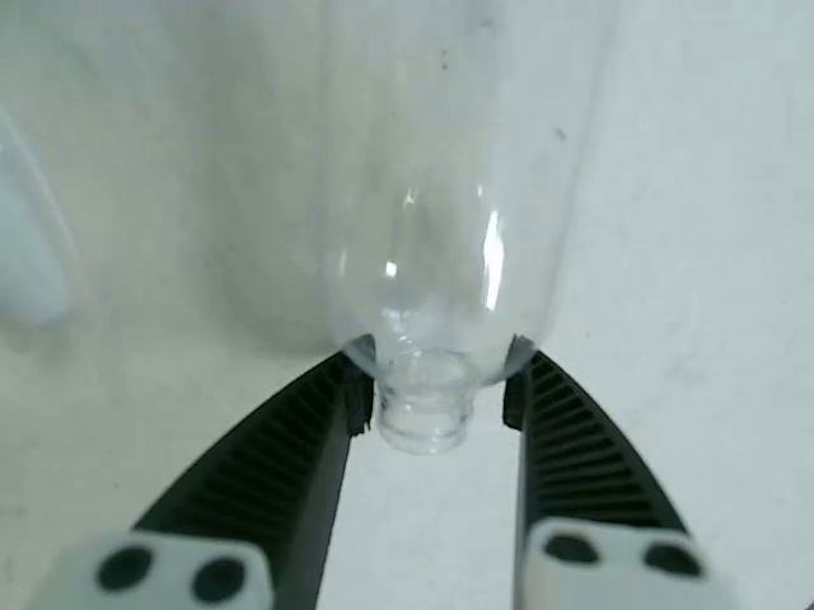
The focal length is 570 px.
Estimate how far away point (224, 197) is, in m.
0.114
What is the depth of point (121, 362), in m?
0.120
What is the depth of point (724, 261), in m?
0.163
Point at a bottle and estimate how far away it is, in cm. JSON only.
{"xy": [455, 101], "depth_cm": 12.3}
